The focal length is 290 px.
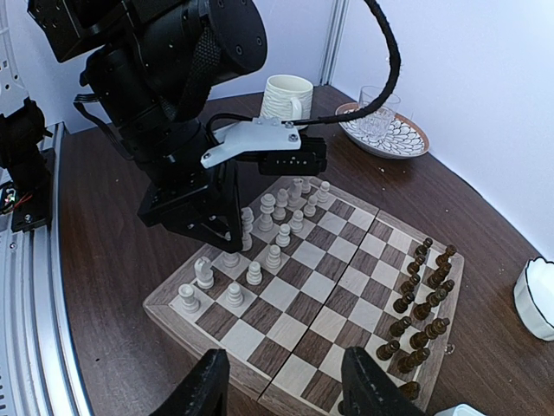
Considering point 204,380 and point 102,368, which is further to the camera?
point 102,368

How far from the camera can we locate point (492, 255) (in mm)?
394

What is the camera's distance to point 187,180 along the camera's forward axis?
0.202 metres

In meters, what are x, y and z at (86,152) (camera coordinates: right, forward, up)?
(-0.354, 0.447, 0.098)

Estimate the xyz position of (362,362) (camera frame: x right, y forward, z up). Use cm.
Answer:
(2.5, 7.9, -4.8)

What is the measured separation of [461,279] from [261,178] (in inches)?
13.17

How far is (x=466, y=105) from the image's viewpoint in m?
0.506

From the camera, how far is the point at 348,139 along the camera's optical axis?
0.575 metres

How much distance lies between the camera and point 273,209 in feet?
1.064

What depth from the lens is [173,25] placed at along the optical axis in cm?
12.5

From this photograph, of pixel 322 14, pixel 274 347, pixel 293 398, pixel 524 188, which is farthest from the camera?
pixel 322 14

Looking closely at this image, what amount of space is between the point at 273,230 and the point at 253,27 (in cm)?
23.7

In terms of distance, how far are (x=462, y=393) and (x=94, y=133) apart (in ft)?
2.363

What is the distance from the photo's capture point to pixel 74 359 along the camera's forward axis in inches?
8.51

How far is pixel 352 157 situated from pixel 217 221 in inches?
13.08

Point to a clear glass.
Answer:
[374,124]

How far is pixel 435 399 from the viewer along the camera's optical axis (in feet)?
0.766

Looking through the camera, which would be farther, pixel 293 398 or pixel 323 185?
pixel 323 185
